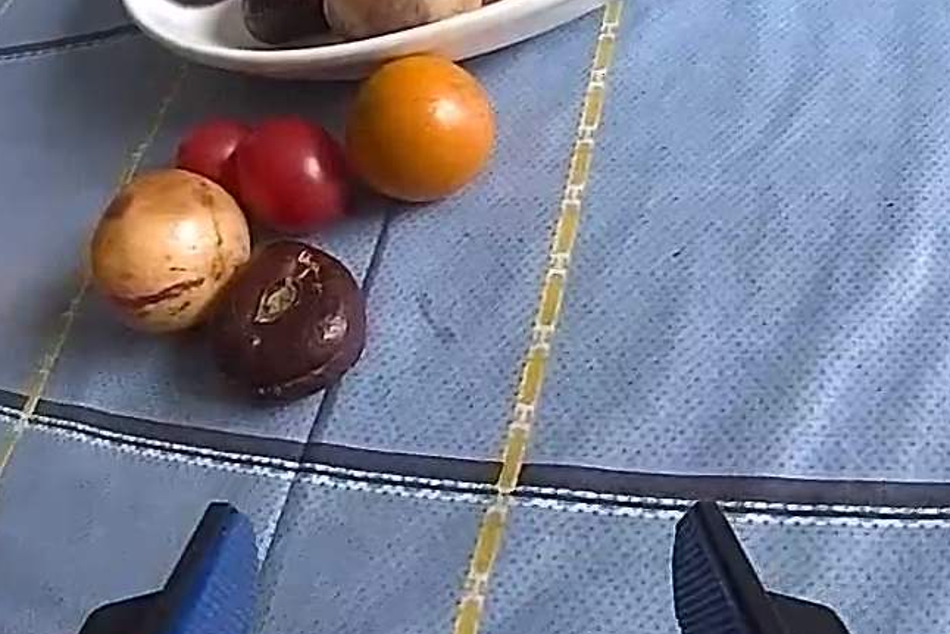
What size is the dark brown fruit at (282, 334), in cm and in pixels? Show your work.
Real size ≈ 3.9 cm
Endpoints: (242, 385), (340, 263)
Size in the image = √((340 − 242)² + (385 − 263)²) = 156 px
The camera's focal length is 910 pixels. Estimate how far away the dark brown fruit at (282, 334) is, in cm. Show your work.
Distance from the camera = focal length × real size / size in the image = 910 × 3.9 / 156 = 22.8 cm
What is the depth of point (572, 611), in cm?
17.9
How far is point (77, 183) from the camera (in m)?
0.305
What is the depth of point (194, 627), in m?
0.093
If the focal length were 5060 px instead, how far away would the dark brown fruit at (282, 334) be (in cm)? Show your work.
Distance from the camera = focal length × real size / size in the image = 5060 × 3.9 / 156 = 126.5 cm
